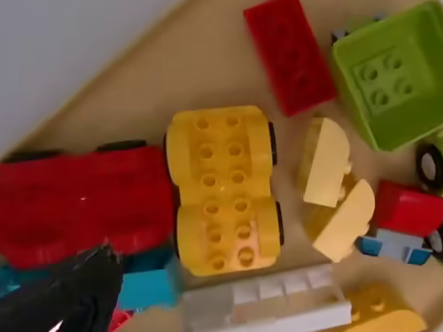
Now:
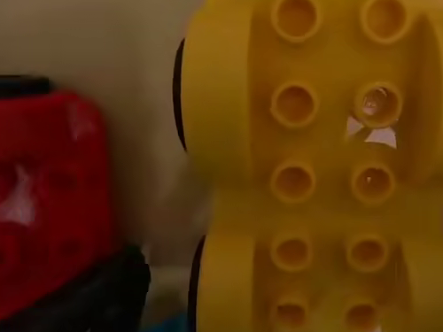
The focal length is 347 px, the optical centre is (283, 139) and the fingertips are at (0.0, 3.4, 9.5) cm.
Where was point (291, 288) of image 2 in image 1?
[213, 226]
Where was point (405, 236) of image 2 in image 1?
[253, 197]
